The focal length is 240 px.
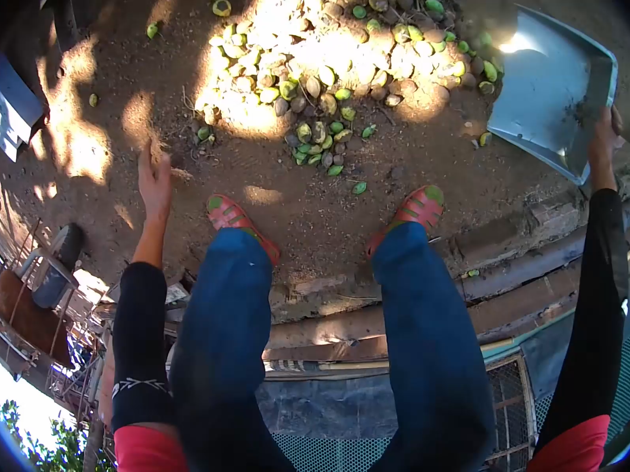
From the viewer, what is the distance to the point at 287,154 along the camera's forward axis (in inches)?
17.59

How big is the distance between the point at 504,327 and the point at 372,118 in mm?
789

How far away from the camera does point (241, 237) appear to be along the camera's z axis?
0.516 metres

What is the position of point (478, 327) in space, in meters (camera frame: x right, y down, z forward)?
(0.465, 0.264, 0.539)

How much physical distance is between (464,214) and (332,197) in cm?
33.1

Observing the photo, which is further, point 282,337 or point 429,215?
point 282,337

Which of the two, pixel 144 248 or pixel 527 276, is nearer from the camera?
pixel 144 248

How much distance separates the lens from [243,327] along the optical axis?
16.06 inches

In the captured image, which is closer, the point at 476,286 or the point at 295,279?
the point at 476,286

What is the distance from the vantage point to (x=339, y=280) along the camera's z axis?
0.647 meters

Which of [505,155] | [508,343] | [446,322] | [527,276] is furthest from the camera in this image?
[508,343]

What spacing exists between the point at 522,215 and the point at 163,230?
834 mm

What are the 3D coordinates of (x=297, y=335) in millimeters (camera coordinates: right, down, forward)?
(-58, 313, 717)

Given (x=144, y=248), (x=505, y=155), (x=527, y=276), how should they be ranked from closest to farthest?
(x=144, y=248), (x=505, y=155), (x=527, y=276)

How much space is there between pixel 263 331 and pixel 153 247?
0.260 m

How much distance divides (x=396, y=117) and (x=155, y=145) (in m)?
0.519

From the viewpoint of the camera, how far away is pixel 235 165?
0.479 metres

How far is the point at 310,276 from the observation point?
2.293 ft

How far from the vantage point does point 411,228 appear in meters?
0.465

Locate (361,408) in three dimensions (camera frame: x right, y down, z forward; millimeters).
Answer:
(224, 868, 970)

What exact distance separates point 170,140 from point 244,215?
0.835ft

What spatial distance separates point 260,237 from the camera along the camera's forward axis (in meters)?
0.590

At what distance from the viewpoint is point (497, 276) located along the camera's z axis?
52.0 centimetres
